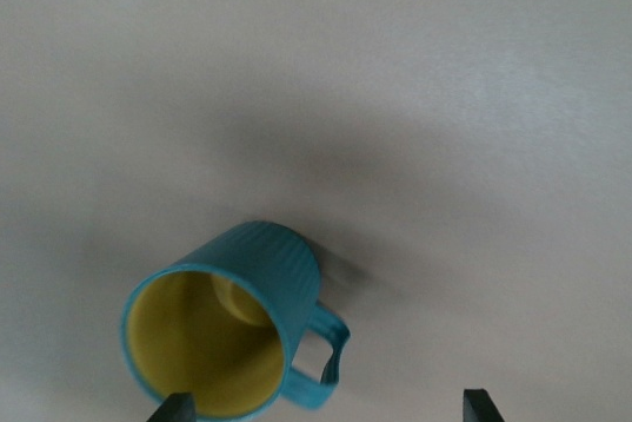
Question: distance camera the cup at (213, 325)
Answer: Maybe 28.7 cm.

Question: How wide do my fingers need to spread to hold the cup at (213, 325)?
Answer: 10.3 cm wide.

